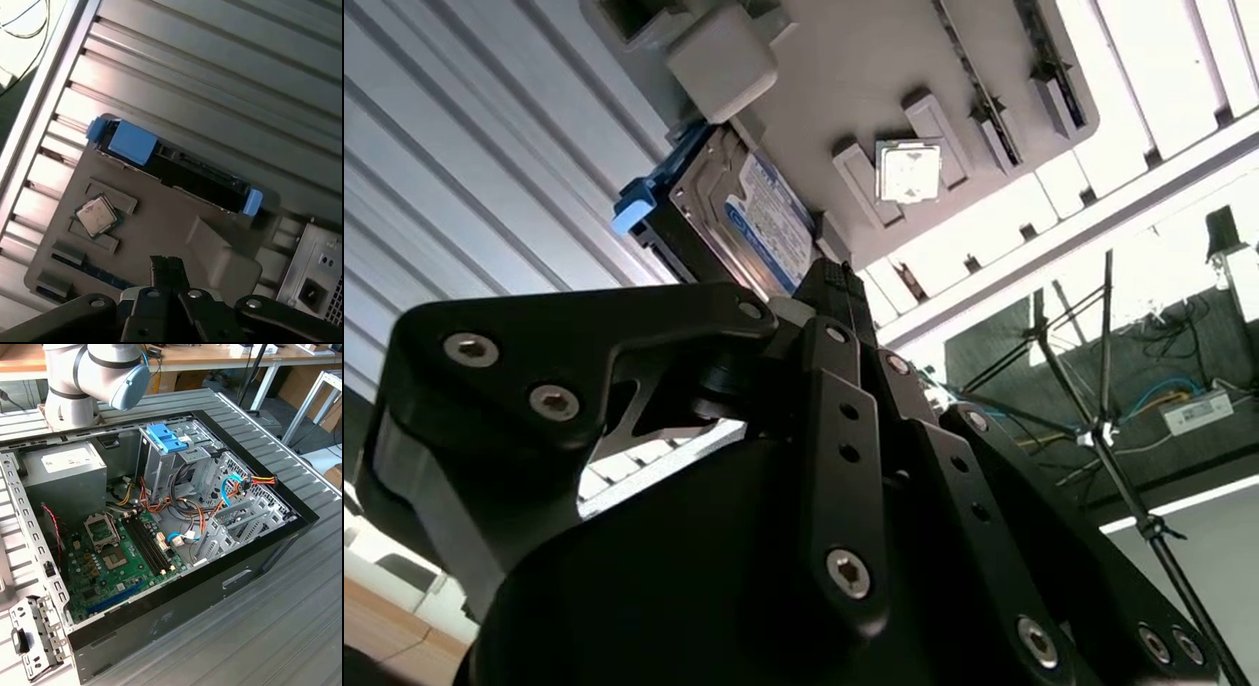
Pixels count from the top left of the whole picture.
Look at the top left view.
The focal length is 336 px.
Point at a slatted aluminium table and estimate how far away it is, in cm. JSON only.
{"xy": [251, 36], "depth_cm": 37.8}
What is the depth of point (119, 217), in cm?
35.1
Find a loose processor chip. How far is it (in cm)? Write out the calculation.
Location: (95, 215)
Endpoints: (83, 225), (112, 206)
Size in pixels = √((112 − 83)² + (225 − 206)²) = 35 px
Real size ≈ 3.6 cm
Depth = focal length × real size / size in pixels = 336 × 3.6 / 35 = 34.6 cm
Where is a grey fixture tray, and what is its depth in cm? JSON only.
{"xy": [150, 231], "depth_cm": 36.1}
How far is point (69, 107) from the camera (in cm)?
37.2
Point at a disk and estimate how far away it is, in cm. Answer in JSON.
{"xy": [180, 171], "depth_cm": 21.6}
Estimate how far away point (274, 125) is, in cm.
37.5
